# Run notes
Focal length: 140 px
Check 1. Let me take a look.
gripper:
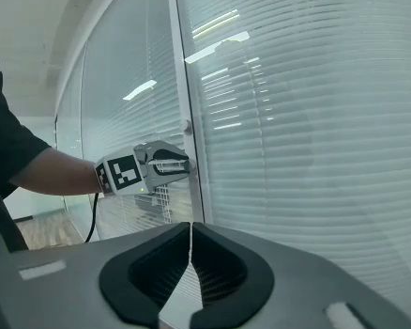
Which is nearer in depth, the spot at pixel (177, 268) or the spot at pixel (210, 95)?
the spot at pixel (177, 268)
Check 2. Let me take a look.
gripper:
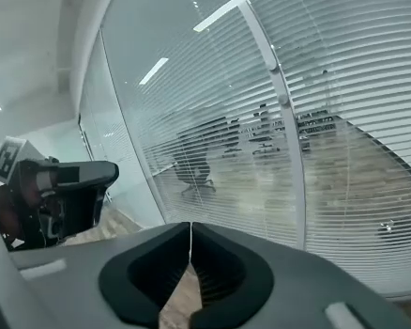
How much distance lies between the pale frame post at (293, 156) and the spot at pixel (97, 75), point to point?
~62.6 inches
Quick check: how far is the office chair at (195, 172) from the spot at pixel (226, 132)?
~9.9 inches
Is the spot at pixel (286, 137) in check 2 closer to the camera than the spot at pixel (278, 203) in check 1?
nope
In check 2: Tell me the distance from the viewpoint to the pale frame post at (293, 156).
~15.5 inches
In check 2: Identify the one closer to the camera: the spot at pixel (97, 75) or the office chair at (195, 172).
the office chair at (195, 172)
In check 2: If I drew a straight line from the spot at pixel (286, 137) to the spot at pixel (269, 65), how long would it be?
~8.3 inches
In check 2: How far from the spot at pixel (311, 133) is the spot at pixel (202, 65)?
~16.5 inches
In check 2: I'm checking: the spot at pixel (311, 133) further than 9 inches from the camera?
yep
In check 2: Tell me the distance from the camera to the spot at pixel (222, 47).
~14.9 inches
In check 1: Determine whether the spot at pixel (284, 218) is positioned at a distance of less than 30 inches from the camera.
yep
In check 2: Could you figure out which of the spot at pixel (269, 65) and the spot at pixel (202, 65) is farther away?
the spot at pixel (202, 65)
